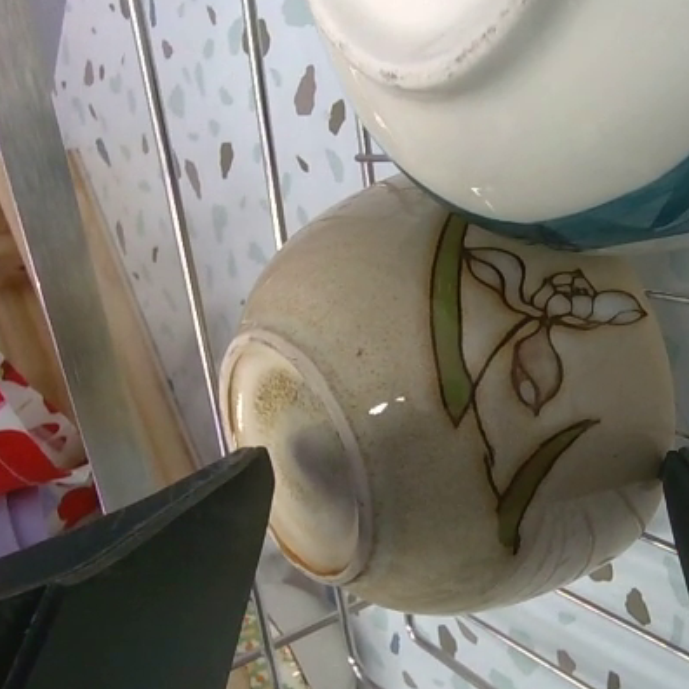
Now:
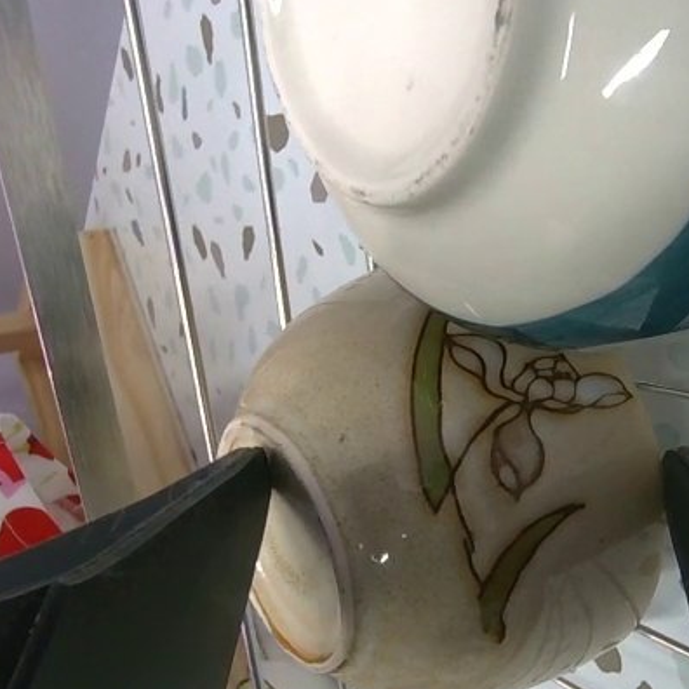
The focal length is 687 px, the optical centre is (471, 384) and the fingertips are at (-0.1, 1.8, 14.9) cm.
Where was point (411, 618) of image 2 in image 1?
[429, 530]
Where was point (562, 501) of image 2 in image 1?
[579, 417]
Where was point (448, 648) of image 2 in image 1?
[461, 559]
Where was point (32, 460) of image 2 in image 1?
[7, 385]
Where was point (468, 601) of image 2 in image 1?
[487, 513]
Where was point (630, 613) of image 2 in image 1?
[635, 525]
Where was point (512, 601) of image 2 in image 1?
[528, 514]
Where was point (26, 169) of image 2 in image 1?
[3, 62]
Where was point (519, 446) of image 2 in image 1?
[538, 361]
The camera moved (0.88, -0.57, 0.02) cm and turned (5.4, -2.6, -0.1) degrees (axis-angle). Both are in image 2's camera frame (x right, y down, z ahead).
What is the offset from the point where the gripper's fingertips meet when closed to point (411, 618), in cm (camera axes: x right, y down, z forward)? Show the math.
Match in image 1: (429, 530)
Lens distortion: small
Without the rotation = (429, 530) rotated by (-5.4, 2.6, 0.1) degrees = (459, 599)
Shift in x = 459 - 411 = 48 px
Pixels from centre = 459 - 471 = -12 px
Depth = (focal length * move right - pixels from centre * move ahead) / shift = (687 * 0.88 - (-12) * 0.02) / 48 = (604.56 - (-0.24)) / 48 = 604.8 / 48 = 12.6 cm
Right of the camera = (x - centre x) * depth / focal length = (411 - 471) * 12.6 / 687 = -1.1 cm
Down from the camera = (y - centre y) * depth / focal length = (618 - 384) * 12.6 / 687 = 4.3 cm
Offset = (right, down, depth) - fingertips = (-1.1, 4.3, 12.6) - (-0.1, 1.8, 14.9) = (-1.0, 2.5, -2.3) cm
Between the fingers? maybe
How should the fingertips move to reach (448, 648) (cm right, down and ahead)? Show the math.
Match in image 1: (461, 559)
Lens distortion: small
Without the rotation = (461, 559) rotated by (-5.4, 2.6, 0.1) degrees = (492, 630)
Shift in x = 492 - 448 = 44 px
Pixels from centre = 492 - 471 = 21 px
Depth = (focal length * move right - pixels from centre * move ahead) / shift = (687 * 0.88 - 21 * 0.02) / 44 = (604.56 - 0.42) / 44 = 604.14 / 44 = 13.7 cm
Right of the camera = (x - centre x) * depth / focal length = (448 - 471) * 13.7 / 687 = -0.5 cm
Down from the camera = (y - centre y) * depth / focal length = (648 - 384) * 13.7 / 687 = 5.3 cm
Offset = (right, down, depth) - fingertips = (-0.5, 5.3, 13.7) - (-0.1, 1.8, 14.9) = (-0.4, 3.5, -1.2) cm
Between the fingers? maybe
